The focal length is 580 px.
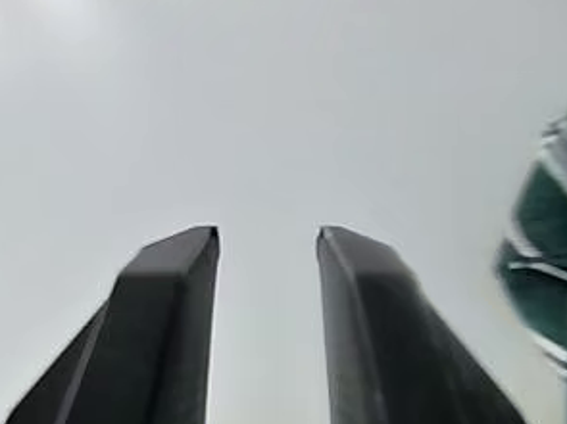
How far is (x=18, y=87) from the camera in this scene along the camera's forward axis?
32.0cm

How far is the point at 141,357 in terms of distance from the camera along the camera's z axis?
6.5 centimetres

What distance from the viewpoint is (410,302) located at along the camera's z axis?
7.2cm

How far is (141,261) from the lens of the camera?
78mm

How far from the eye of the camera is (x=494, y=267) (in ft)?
0.506

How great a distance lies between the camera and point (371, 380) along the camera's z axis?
6.4cm
